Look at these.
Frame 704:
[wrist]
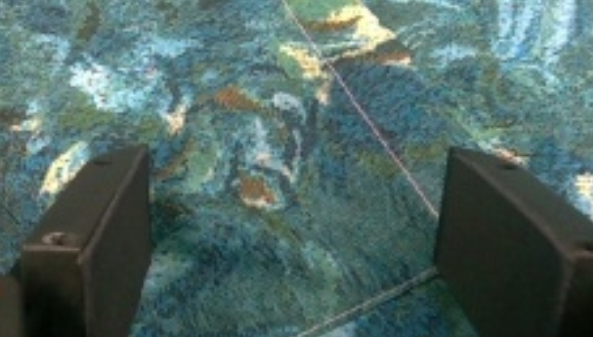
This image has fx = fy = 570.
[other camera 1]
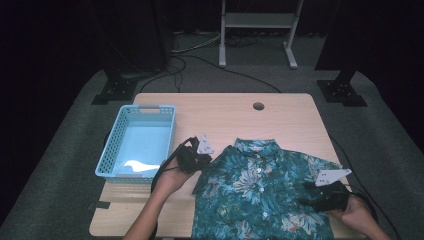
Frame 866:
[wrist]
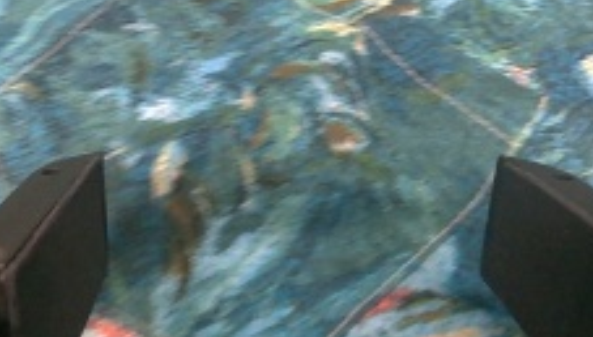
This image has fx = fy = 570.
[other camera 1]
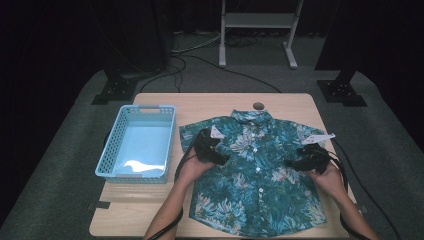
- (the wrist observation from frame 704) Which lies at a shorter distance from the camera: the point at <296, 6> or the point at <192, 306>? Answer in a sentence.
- Of the point at <296, 6> and the point at <192, 306>, nearest the camera position is the point at <192, 306>.
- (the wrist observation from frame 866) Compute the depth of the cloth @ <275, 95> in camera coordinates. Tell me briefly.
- From the lens, the cloth @ <275, 95> is about 130 mm away.
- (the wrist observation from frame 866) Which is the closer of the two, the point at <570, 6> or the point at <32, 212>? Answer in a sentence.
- Of the point at <570, 6> and the point at <32, 212>, the lower depth value goes to the point at <32, 212>.
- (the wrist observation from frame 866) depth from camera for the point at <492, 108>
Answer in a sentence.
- The point at <492, 108> has a depth from the camera of 131 mm.
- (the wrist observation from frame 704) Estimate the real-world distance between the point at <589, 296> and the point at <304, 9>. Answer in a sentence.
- The segment joining the point at <589, 296> and the point at <304, 9> has a length of 86 mm.
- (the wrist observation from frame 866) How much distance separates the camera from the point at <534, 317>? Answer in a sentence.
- Relative to the camera, the point at <534, 317> sits at a depth of 85 mm.
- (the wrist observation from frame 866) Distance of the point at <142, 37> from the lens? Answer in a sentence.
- The distance from the camera to the point at <142, 37> is 136 mm.
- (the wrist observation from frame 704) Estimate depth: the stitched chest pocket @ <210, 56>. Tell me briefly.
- The stitched chest pocket @ <210, 56> sits 123 mm from the camera.
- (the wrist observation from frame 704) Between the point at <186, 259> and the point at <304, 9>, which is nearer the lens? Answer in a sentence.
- Between the point at <186, 259> and the point at <304, 9>, the nearer to the camera turns out to be the point at <186, 259>.
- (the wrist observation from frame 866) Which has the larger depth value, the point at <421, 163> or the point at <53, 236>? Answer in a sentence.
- When the point at <421, 163> and the point at <53, 236> are compared by camera distance, the farther is the point at <421, 163>.
